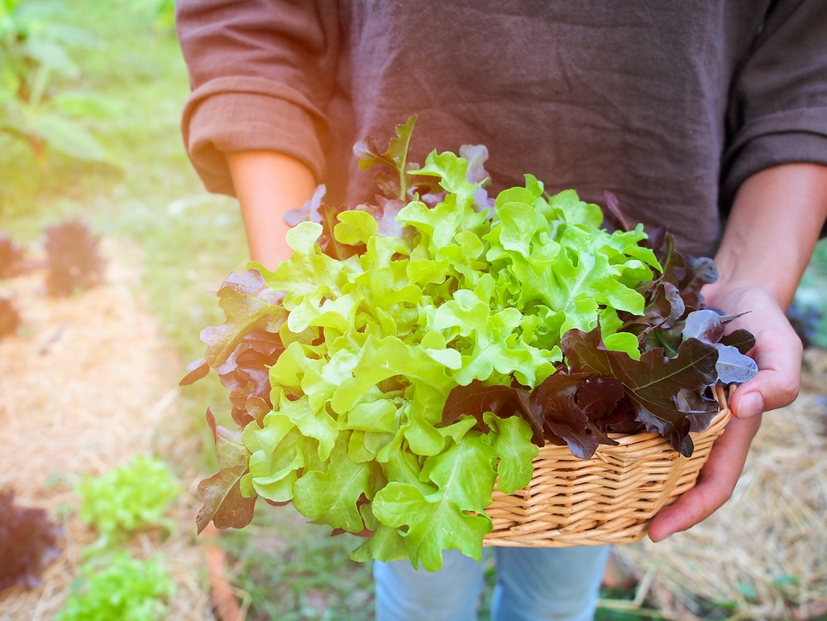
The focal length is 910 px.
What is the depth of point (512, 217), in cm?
67.7
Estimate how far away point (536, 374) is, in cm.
63.1
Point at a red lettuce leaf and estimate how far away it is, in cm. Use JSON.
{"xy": [650, 380], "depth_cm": 63.0}
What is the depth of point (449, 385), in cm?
61.7
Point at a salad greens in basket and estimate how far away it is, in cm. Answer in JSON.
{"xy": [451, 353], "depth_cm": 59.3}
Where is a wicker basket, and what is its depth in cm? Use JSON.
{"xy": [600, 490], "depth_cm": 67.3}
